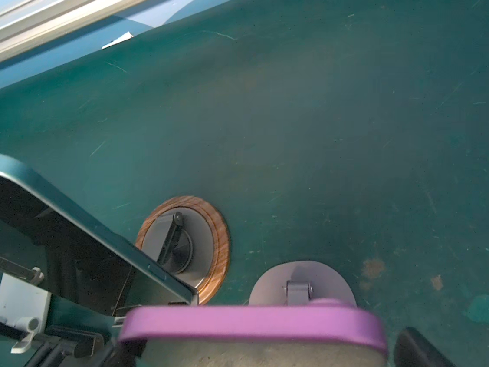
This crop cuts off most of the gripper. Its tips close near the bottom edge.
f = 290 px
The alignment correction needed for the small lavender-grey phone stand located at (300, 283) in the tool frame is 3 centimetres to the right and 8 centimetres down.
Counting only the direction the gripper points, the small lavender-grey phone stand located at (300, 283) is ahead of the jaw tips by 10 centimetres.
